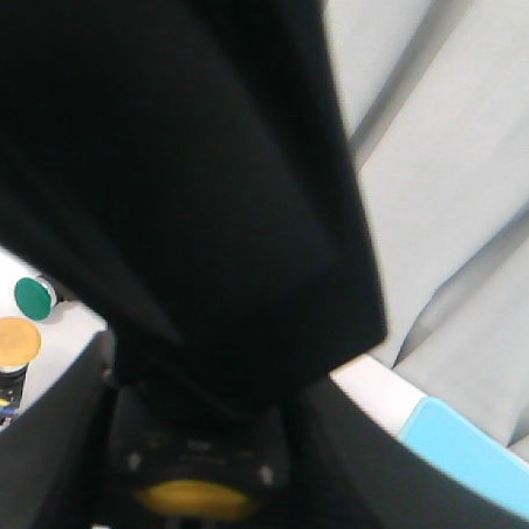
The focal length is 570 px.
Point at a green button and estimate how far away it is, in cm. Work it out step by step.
Pixel: (32, 295)
Edge pixels: (19, 280), (46, 316)
Apparent size = sqrt((46 - 19)**2 + (316 - 280)**2) = 45 px
Physical size ~ 3.8 cm
Distance = focal length * physical size / apparent size = 570 * 3.8 / 45 = 48.1 cm
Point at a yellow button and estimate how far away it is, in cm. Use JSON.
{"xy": [11, 341], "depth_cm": 37.1}
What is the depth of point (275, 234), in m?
0.064
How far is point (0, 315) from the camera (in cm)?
48.4
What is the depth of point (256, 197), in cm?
6.1
